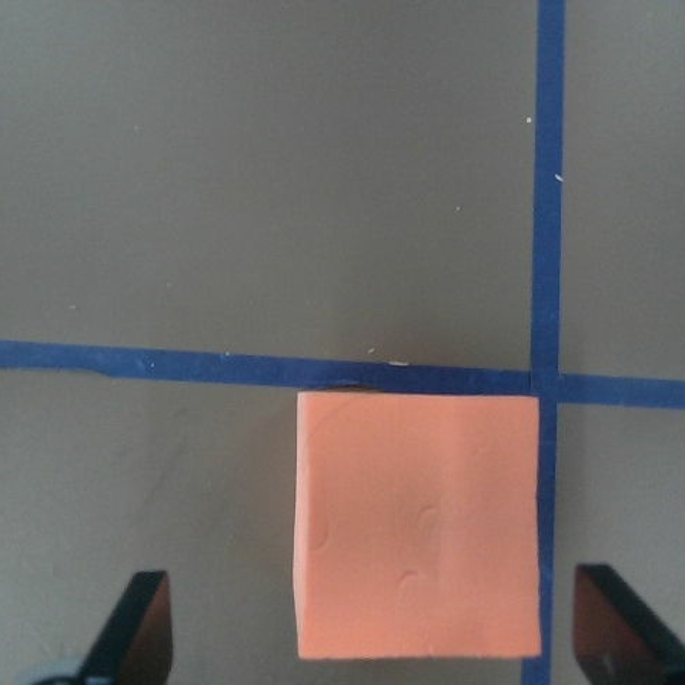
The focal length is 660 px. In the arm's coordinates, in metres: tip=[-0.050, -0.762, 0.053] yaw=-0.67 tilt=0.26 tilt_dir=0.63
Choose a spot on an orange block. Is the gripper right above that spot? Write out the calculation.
Orange block: at (415, 545)
Going straight down, the gripper lands at: (367, 583)
Gap right in the picture: about 0.012 m
Gap up in the picture: about 0.009 m
Picture right, in the arm's axes = (cos(yaw), sin(yaw)) = (cos(-0.67), sin(-0.67)) = (0.784, -0.621)
Picture up, in the arm's axes = (-sin(yaw), cos(yaw)) = (0.621, 0.784)
Move = gap right * picture right + gap up * picture up = 0.012 * (0.784, -0.621) + 0.009 * (0.621, 0.784) = (0.015, 0.000) m
Target = tip + move = (-0.050, -0.762) + (0.015, 0.000) = (-0.035, -0.762) m
Distance to move = sqrt(0.015^2 + 0.000^2) = 0.015 m
Lined up (within 0.02 m)? 0.015 < 0.02, so yes
